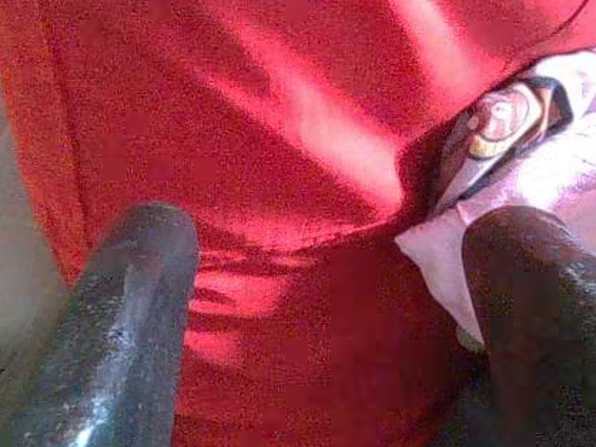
Camera-wise, pixel 505,0 or pixel 563,239, which is closer? Pixel 563,239 is the nearer one.
I'm trying to tell which is farther from the camera, pixel 160,128 or pixel 585,255. Pixel 160,128 is farther.
Would pixel 521,363 be farther from the viewpoint than pixel 130,124? No.
Let me know the depth of pixel 136,359. [m] Estimated at 0.065 m.
How far is pixel 521,363 away from pixel 130,124? [m] I get 0.187 m.
